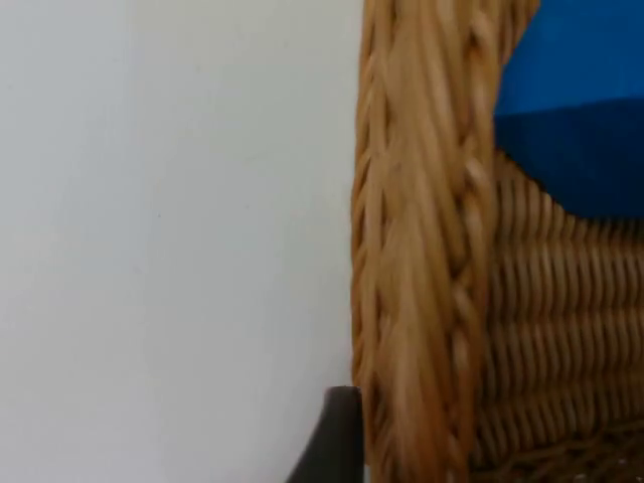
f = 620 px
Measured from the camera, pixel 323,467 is 8.6 cm away.
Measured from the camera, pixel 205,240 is 16.9 cm away.
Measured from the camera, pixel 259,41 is 17.0 cm away.
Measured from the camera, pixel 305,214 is 18.2 cm away.
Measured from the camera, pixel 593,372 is 20.3 cm away.
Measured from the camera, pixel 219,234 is 17.0 cm away.
